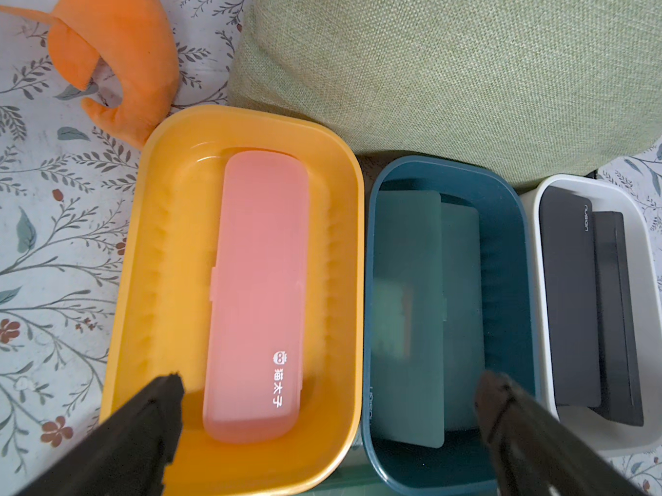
(1) Width of the translucent pink pencil case greater than 1.4 inches? True or false?
Solution: True.
(2) Along the viewing direction, how far away is the translucent pink pencil case? Use inches.
Solution: 10.6 inches.
